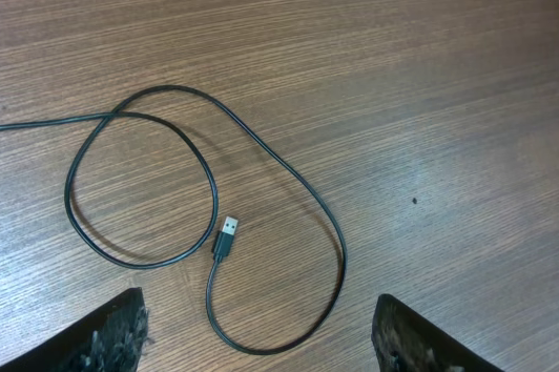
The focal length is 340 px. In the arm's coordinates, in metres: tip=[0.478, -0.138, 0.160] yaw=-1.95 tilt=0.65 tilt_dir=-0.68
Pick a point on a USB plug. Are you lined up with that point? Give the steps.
USB plug: pixel (225, 234)
Where the gripper would land if it went straight down: (212, 266)
Error right in the picture ~ 0.008 m
Error up in the picture ~ 0.024 m
Picture right, in the arm's axes = (cos(yaw), sin(yaw)) = (cos(-1.95), sin(-1.95)) = (-0.370, -0.929)
Picture up, in the arm's axes = (-sin(yaw), cos(yaw)) = (0.929, -0.370)
Move = error right * picture right + error up * picture up = 0.008 * (-0.370, -0.929) + 0.024 * (0.929, -0.370) = (0.019, -0.016) m
New position = tip + move = (0.478, -0.138) + (0.019, -0.016) = (0.497, -0.154) m
Length of the move = sqrt(0.019**2 + (-0.016)**2) = 0.025 m
Lined up (within 0.02 m)? 0.025 >= 0.02, so no
